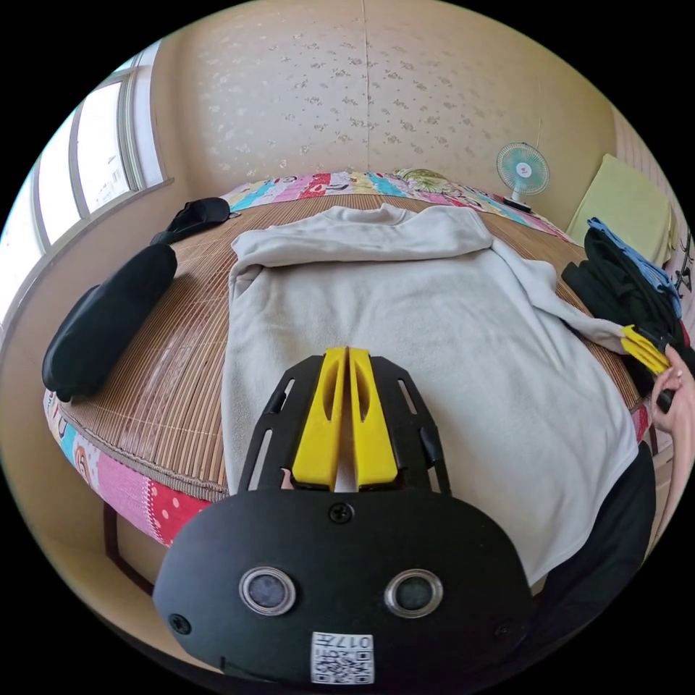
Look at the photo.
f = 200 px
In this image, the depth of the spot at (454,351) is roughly 8in.
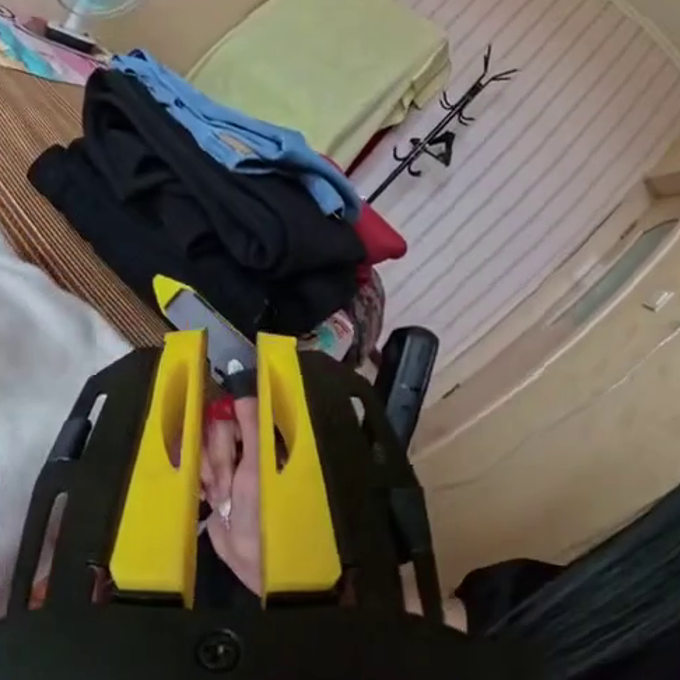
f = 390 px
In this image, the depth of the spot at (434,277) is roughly 111in.
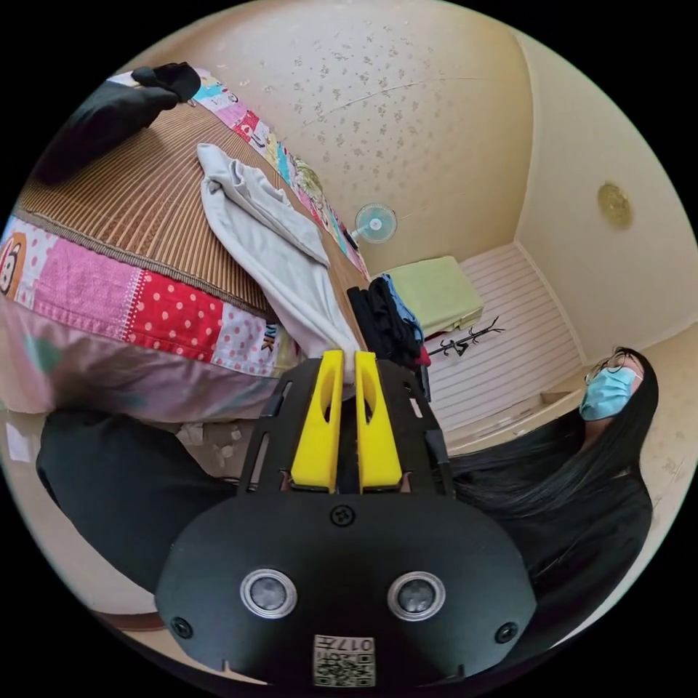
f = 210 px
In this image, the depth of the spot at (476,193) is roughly 70in.
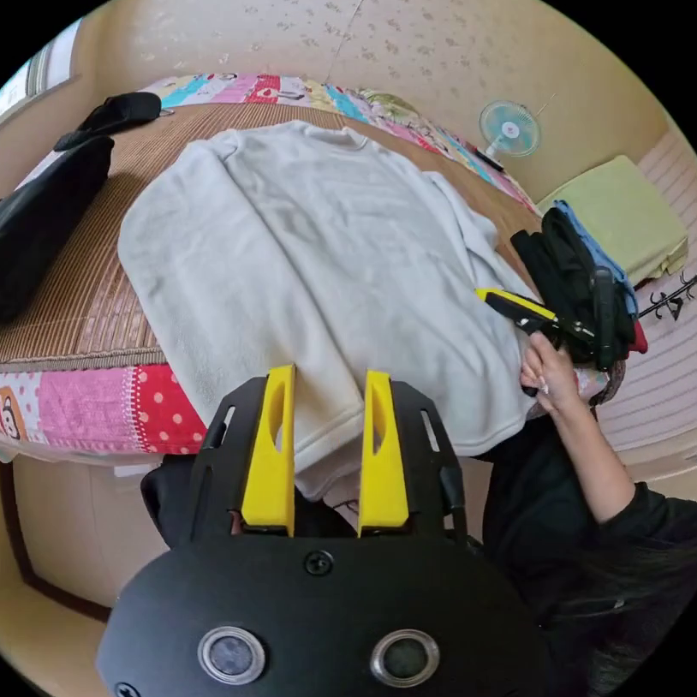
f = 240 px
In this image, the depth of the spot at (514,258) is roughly 23in.
